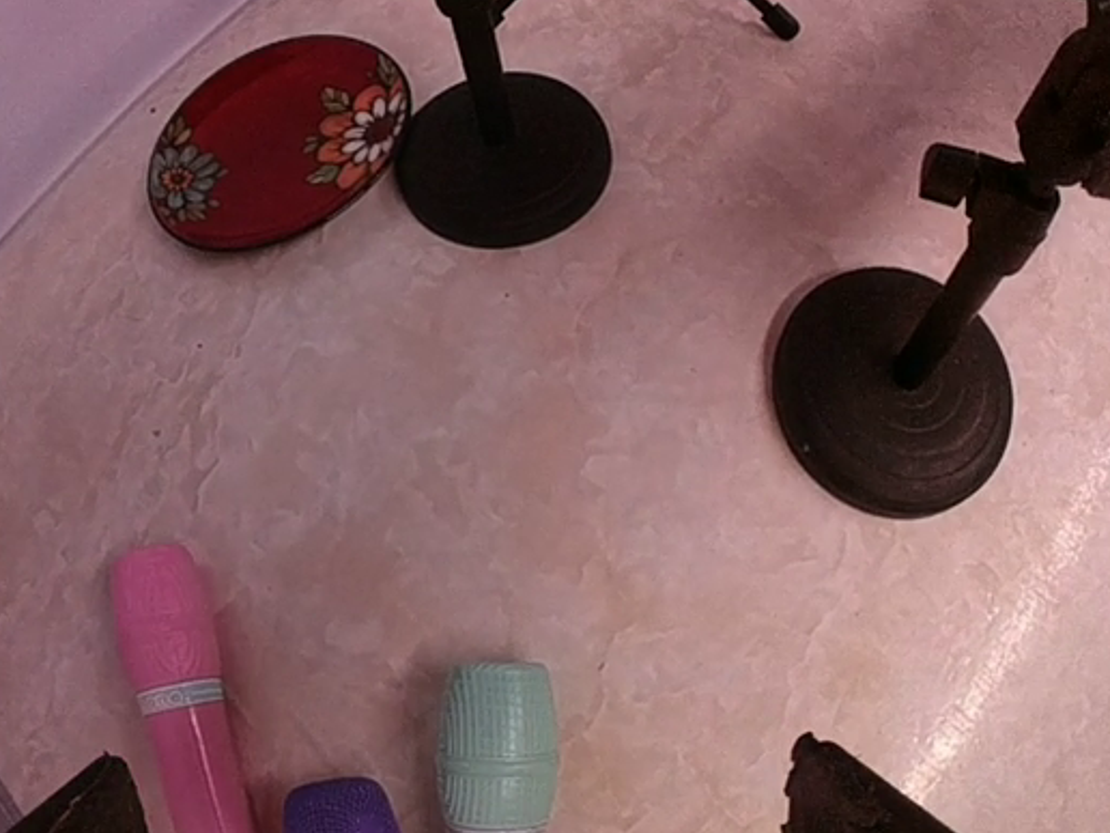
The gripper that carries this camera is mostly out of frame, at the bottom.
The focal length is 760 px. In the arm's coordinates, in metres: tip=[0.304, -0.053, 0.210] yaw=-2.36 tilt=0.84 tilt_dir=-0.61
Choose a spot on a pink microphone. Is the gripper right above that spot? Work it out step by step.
Pink microphone: pixel (168, 648)
Where the gripper would land: (568, 737)
Offset right in the image ~ -0.154 m
Offset up in the image ~ 0.035 m
Image right, in the arm's axes = (cos(yaw), sin(yaw)) = (cos(-2.36), sin(-2.36)) = (-0.710, -0.704)
Image up, in the arm's axes = (-sin(yaw), cos(yaw)) = (0.704, -0.710)
Move = offset right * image right + offset up * image up = -0.154 * (-0.710, -0.704) + 0.035 * (0.704, -0.710) = (0.134, 0.084) m
Goal = tip + move = (0.304, -0.053) + (0.134, 0.084) = (0.438, 0.031) m
Distance to move = sqrt(0.134**2 + 0.084**2) = 0.158 m
Lined up (within 0.02 m)? 0.158 >= 0.02, so no
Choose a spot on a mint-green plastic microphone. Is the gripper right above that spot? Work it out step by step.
Mint-green plastic microphone: pixel (500, 735)
Where the gripper would land: (568, 737)
Offset right in the image ~ -0.021 m
Offset up in the image ~ 0.003 m
Image right, in the arm's axes = (cos(yaw), sin(yaw)) = (cos(-2.36), sin(-2.36)) = (-0.710, -0.704)
Image up, in the arm's axes = (-sin(yaw), cos(yaw)) = (0.704, -0.710)
Move = offset right * image right + offset up * image up = -0.021 * (-0.710, -0.704) + 0.003 * (0.704, -0.710) = (0.017, 0.013) m
Goal = tip + move = (0.304, -0.053) + (0.017, 0.013) = (0.321, -0.040) m
Distance to move = sqrt(0.017**2 + 0.013**2) = 0.021 m
Lined up (within 0.02 m)? 0.021 >= 0.02, so no
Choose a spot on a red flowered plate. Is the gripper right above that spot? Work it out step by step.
Red flowered plate: pixel (274, 145)
Where the gripper would land: (568, 737)
Offset right in the image ~ -0.141 m
Offset up in the image ~ 0.312 m
Image right, in the arm's axes = (cos(yaw), sin(yaw)) = (cos(-2.36), sin(-2.36)) = (-0.710, -0.704)
Image up, in the arm's axes = (-sin(yaw), cos(yaw)) = (0.704, -0.710)
Move = offset right * image right + offset up * image up = -0.141 * (-0.710, -0.704) + 0.312 * (0.704, -0.710) = (0.320, -0.122) m
Goal = tip + move = (0.304, -0.053) + (0.320, -0.122) = (0.624, -0.175) m
Distance to move = sqrt(0.320**2 + (-0.122)**2) = 0.342 m
Lined up (within 0.02 m)? 0.342 >= 0.02, so no
